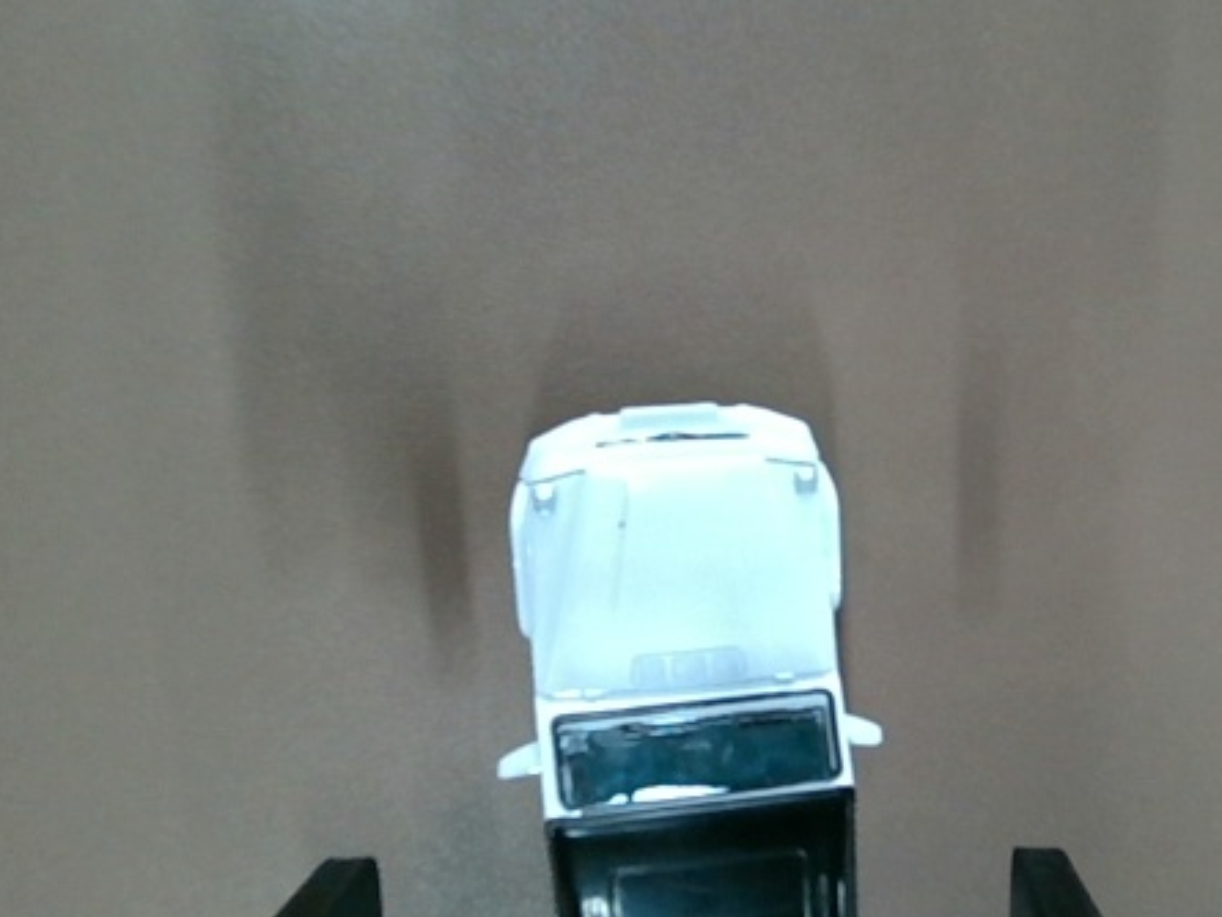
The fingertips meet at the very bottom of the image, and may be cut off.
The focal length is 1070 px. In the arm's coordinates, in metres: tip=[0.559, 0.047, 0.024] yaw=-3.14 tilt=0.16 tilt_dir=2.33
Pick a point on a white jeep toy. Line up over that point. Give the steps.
White jeep toy: at (687, 706)
Where the gripper would land: (702, 875)
Offset right in the image: about -0.001 m
Offset up in the image: about 0.028 m
Image right, in the arm's axes = (cos(yaw), sin(yaw)) = (cos(-3.14), sin(-3.14)) = (-1.000, -0.002)
Image up, in the arm's axes = (-sin(yaw), cos(yaw)) = (0.002, -1.000)
Move = offset right * image right + offset up * image up = -0.001 * (-1.000, -0.002) + 0.028 * (0.002, -1.000) = (0.001, -0.028) m
Target = tip + move = (0.559, 0.047) + (0.001, -0.028) = (0.560, 0.019) m
Distance to move = sqrt(0.001^2 + (-0.028)^2) = 0.028 m
Already lined up (within 0.02 m)? 0.028 >= 0.02, so no
